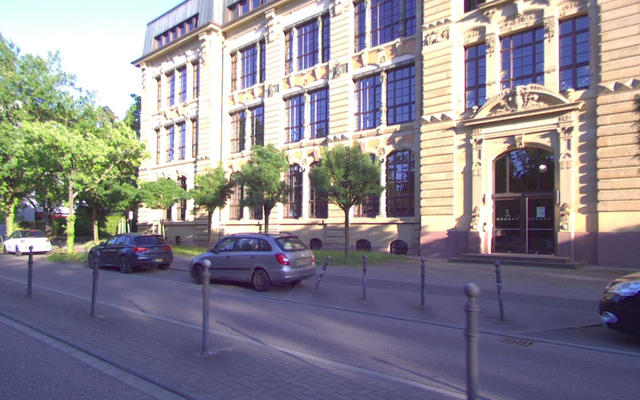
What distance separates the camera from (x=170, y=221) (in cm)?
3443

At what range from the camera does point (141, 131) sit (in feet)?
125

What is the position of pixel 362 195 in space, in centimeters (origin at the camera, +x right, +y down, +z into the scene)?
(175, -15, 1784)

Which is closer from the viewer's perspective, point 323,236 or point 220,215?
point 323,236

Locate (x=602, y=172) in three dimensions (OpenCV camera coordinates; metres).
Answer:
(10.80, -1.01, 17.06)

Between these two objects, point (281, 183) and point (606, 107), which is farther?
point (281, 183)

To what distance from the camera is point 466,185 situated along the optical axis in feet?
66.9

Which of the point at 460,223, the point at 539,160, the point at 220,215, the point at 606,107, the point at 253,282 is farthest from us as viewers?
the point at 220,215

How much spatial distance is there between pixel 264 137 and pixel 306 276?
1945 centimetres

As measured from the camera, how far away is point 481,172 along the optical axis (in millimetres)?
19855

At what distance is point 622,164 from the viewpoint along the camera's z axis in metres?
16.7

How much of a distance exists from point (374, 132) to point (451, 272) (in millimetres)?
11157

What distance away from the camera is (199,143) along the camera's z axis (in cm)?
3252

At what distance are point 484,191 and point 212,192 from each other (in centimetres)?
1396

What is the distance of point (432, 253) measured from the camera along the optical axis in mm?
20958

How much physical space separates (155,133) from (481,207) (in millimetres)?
28869

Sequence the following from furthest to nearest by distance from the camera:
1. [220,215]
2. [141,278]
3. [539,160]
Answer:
[220,215] > [539,160] > [141,278]

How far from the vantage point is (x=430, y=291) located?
10.5 metres

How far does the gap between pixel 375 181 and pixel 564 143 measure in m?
7.78

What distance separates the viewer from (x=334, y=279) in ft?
42.0

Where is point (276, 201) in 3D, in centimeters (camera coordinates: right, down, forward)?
(-219, 8, 2098)

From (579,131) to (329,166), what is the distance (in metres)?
10.1

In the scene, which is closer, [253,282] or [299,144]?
[253,282]
